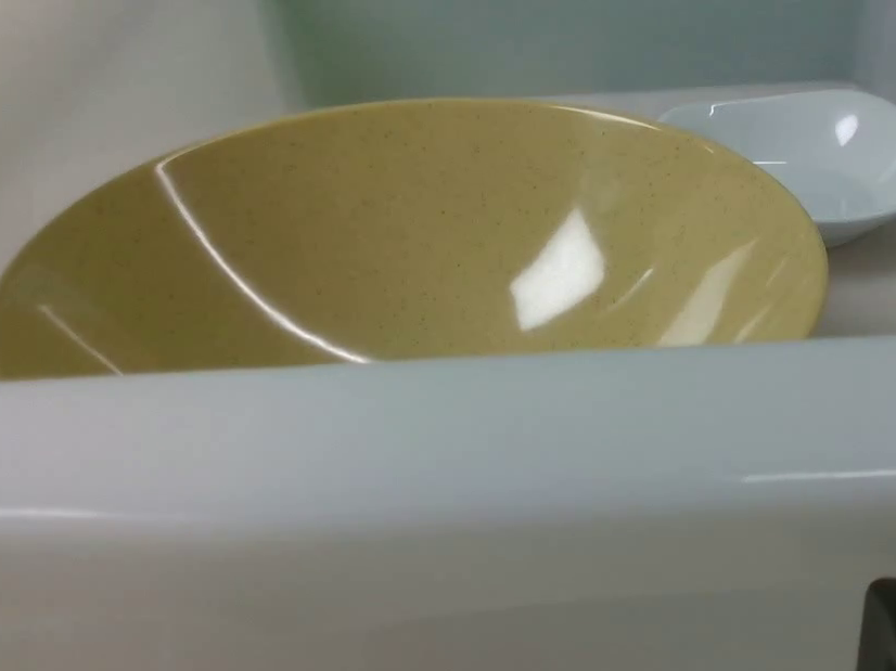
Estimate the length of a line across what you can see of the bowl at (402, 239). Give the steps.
Real size ≈ 21.9 cm
Edges: (21, 251), (803, 209)
Apparent size = √((803 - 21)² + (251 - 209)²) = 783 px
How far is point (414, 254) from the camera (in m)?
0.354
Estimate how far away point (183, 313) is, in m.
0.299
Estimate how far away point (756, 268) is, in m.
0.298
